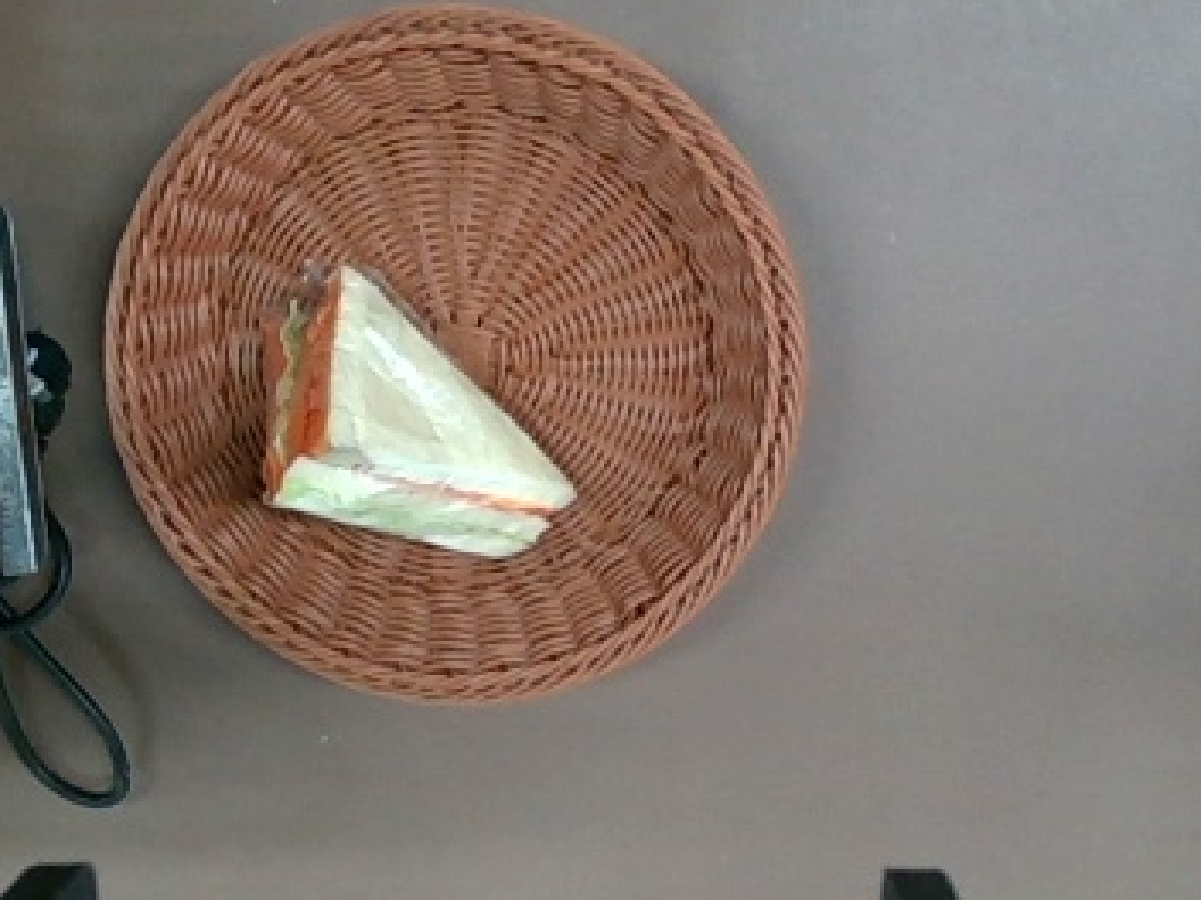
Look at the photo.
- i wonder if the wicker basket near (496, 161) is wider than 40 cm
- nope
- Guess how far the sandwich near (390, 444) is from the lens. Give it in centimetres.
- about 50.1 cm
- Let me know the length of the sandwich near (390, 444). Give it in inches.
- about 5.0 in
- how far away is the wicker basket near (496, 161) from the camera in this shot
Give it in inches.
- about 22.5 in
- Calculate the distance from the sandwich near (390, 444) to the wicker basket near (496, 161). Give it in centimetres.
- about 14.6 cm
